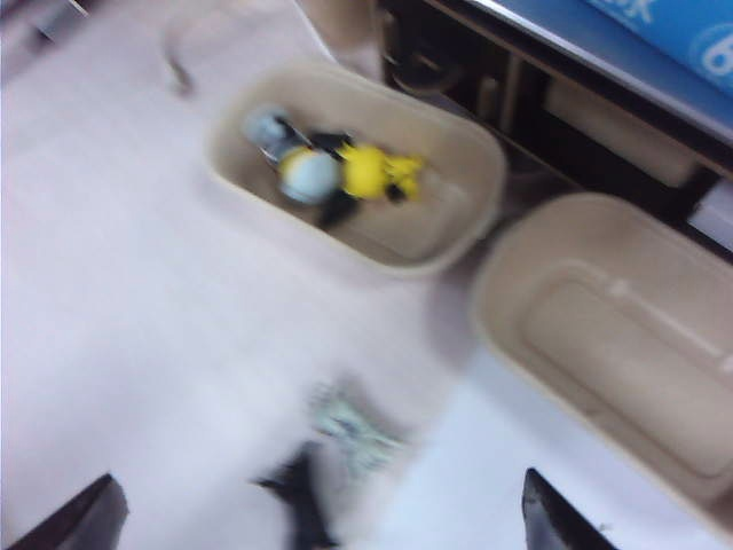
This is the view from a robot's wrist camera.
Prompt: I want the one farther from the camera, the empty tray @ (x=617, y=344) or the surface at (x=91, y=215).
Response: The surface at (x=91, y=215).

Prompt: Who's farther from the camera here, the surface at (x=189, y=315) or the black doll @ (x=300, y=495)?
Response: The surface at (x=189, y=315).

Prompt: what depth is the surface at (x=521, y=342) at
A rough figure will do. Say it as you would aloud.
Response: Twelve inches.

